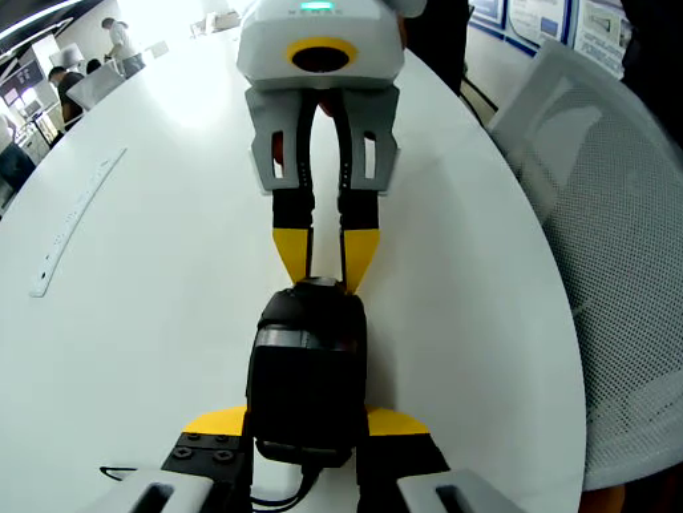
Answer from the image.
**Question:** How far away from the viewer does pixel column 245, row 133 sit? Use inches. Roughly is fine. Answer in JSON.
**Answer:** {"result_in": 13}

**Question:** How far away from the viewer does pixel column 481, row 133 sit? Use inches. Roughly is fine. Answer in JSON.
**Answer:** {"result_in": 13}

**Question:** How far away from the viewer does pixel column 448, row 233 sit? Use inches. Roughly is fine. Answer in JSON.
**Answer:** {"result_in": 9}

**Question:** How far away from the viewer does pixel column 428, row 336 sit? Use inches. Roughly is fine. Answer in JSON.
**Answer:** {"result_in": 7}

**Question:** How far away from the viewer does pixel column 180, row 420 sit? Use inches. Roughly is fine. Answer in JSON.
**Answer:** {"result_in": 6}

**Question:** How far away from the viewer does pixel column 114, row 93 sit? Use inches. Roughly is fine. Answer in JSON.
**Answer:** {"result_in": 29}

